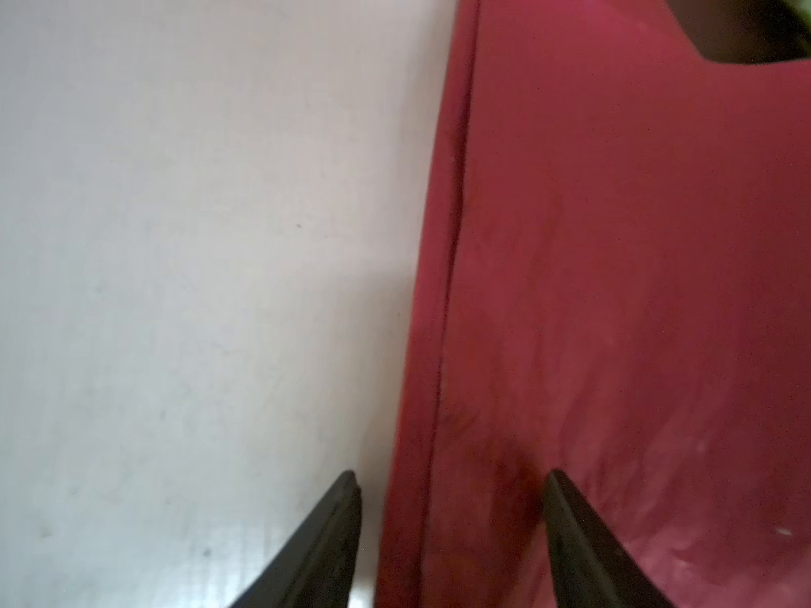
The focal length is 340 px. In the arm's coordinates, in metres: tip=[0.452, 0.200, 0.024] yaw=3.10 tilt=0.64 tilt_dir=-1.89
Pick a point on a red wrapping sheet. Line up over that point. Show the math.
Red wrapping sheet: at (669, 324)
Where the gripper would land: (445, 486)
Offset right in the picture: about 0.078 m
Offset up in the picture: about 0.044 m
Picture right, in the arm's axes = (cos(yaw), sin(yaw)) = (cos(3.10), sin(3.10)) = (-0.999, 0.042)
Picture up, in the arm's axes = (-sin(yaw), cos(yaw)) = (-0.042, -0.999)
Move = offset right * picture right + offset up * picture up = 0.078 * (-0.999, 0.042) + 0.044 * (-0.042, -0.999) = (-0.080, -0.041) m
Target = tip + move = (0.452, 0.200) + (-0.080, -0.041) = (0.372, 0.159) m
Distance to move = sqrt((-0.080)^2 + (-0.041)^2) = 0.090 m
Lined up already (within 0.02 m)? 0.090 >= 0.02, so no
